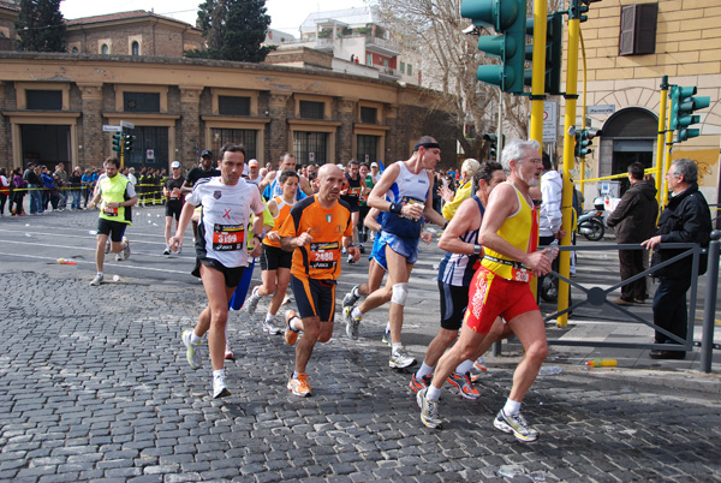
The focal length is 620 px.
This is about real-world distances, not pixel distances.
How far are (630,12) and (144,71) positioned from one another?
27236 millimetres

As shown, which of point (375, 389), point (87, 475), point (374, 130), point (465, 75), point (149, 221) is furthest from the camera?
point (374, 130)

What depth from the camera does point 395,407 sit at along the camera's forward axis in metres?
4.79

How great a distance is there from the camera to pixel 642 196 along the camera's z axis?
8.59m

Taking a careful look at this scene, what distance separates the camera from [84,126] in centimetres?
3731

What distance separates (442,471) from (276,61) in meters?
56.4

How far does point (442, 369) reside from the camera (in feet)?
14.4

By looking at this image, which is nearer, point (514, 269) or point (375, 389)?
point (514, 269)

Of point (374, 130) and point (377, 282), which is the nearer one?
point (377, 282)

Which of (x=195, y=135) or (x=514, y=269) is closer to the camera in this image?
(x=514, y=269)

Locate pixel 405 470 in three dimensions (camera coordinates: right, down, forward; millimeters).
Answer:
(271, 1376, 3732)

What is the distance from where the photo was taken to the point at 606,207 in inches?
742

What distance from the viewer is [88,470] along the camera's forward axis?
362 centimetres

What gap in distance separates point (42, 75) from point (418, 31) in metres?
22.2

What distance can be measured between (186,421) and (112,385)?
1.07m

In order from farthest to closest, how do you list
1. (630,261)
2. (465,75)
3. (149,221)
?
(465,75)
(149,221)
(630,261)

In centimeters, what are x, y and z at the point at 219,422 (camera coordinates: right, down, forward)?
(-100, 129, 442)

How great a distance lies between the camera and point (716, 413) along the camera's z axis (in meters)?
4.80

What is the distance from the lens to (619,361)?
19.9 ft

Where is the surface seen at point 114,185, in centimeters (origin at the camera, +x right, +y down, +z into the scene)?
(-398, -90, 1005)

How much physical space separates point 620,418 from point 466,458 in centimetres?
147

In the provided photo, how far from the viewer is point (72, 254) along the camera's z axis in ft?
42.8

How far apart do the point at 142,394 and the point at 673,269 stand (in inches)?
196
